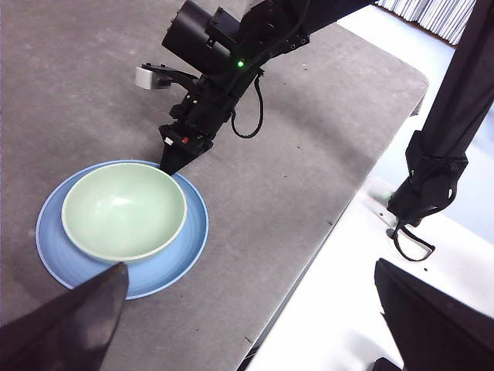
lateral delta fingertips to the black stand @ x=431, y=170
In centimeters, please. No need to be exact.
Answer: Right: 24 centimetres
Do you know how far the fingertips are from the plate @ x=196, y=223 in centimeters? No need to be exact.
Answer: Roughly 36 centimetres
Could you estimate how far the black stand @ x=431, y=170 is from the camera in centimeters? No need to be exact.
Answer: Roughly 48 centimetres
